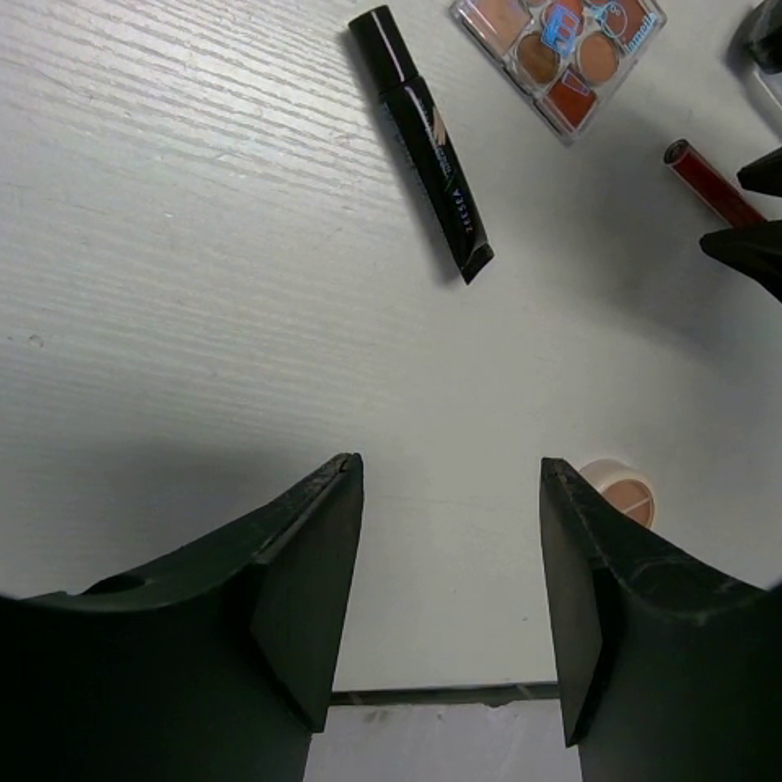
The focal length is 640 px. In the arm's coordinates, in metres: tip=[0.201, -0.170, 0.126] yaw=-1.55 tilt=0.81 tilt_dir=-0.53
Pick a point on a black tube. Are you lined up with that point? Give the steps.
Black tube: pixel (427, 147)
Where the gripper would land, going straight down: (319, 383)
Error right in the picture ≈ 0.038 m
Error up in the picture ≈ 0.086 m
Picture right, in the arm's axes = (cos(yaw), sin(yaw)) = (cos(-1.55), sin(-1.55)) = (0.021, -1.000)
Picture up, in the arm's axes = (-sin(yaw), cos(yaw)) = (1.000, 0.021)
Move = error right × picture right + error up × picture up = 0.038 × (0.021, -1.000) + 0.086 × (1.000, 0.021) = (0.087, -0.036) m
Target = tip + move = (0.201, -0.170) + (0.087, -0.036) = (0.288, -0.206) m
Distance to move = √(0.087² + (-0.036)²) = 0.094 m
Lined up (within 0.02 m)? 0.094 ≥ 0.02, so no
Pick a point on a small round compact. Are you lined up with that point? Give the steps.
Small round compact: pixel (623, 489)
Where the gripper would land, going straight down: (319, 383)
Error right in the picture ≈ 0.137 m
Error up in the picture ≈ -0.062 m
Picture right, in the arm's axes = (cos(yaw), sin(yaw)) = (cos(-1.55), sin(-1.55)) = (0.021, -1.000)
Picture up, in the arm's axes = (-sin(yaw), cos(yaw)) = (1.000, 0.021)
Move = error right × picture right + error up × picture up = 0.137 × (0.021, -1.000) + (-0.062) × (1.000, 0.021) = (-0.059, -0.138) m
Target = tip + move = (0.201, -0.170) + (-0.059, -0.138) = (0.142, -0.308) m
Distance to move = √((-0.059)² + (-0.138)²) = 0.150 m
Lined up (within 0.02 m)? 0.150 ≥ 0.02, so no
